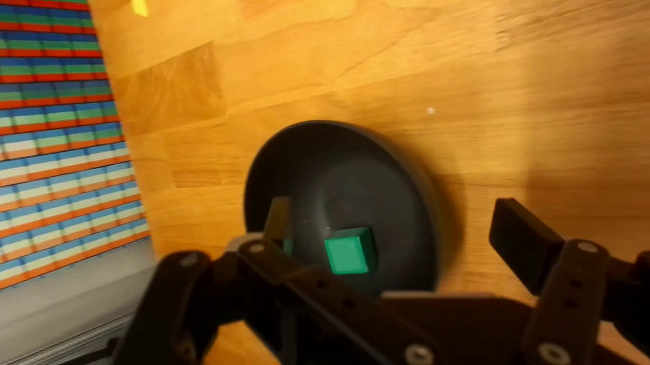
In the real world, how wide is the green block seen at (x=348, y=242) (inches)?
about 1.6in
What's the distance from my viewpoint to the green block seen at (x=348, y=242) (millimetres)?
about 307mm
